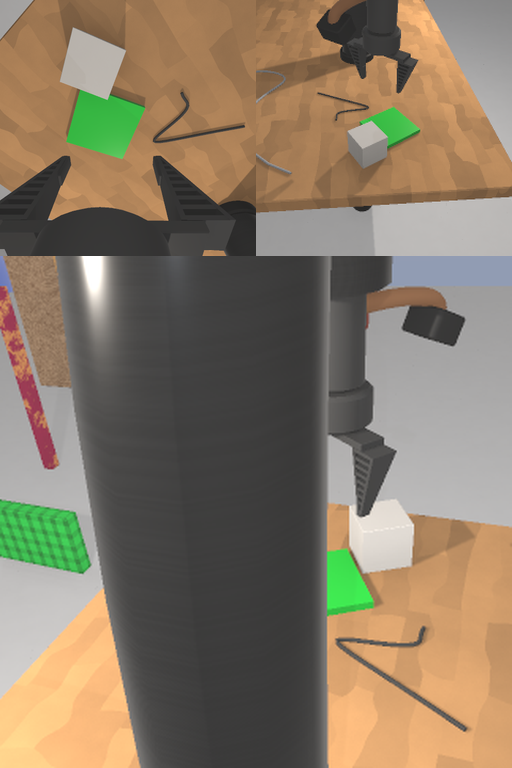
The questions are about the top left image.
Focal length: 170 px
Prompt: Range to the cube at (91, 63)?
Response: About 0.161 metres

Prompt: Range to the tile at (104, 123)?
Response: About 0.233 metres

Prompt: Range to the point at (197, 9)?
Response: About 0.190 metres

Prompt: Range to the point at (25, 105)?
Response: About 0.226 metres

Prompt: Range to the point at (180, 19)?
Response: About 0.193 metres

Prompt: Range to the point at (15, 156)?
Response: About 0.259 metres

